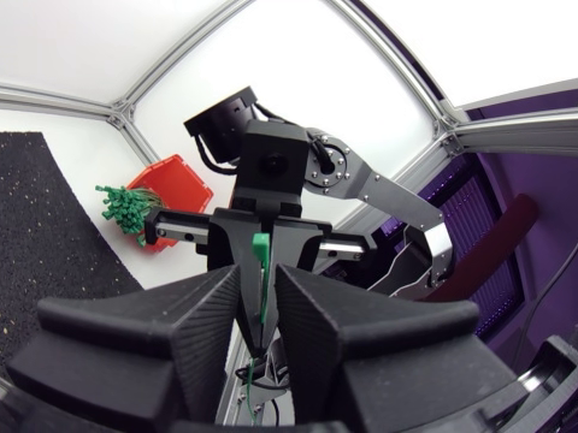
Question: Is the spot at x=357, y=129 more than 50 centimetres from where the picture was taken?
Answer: Yes.

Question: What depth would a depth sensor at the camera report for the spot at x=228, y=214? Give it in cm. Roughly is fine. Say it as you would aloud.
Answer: Seventeen centimetres.

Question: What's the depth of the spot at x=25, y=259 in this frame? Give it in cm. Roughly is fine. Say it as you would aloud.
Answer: Twenty-two centimetres.

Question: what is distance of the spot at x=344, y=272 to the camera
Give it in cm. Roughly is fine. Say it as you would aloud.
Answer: Two hundred centimetres.

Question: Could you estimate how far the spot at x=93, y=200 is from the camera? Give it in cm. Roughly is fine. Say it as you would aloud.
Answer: Forty-two centimetres.

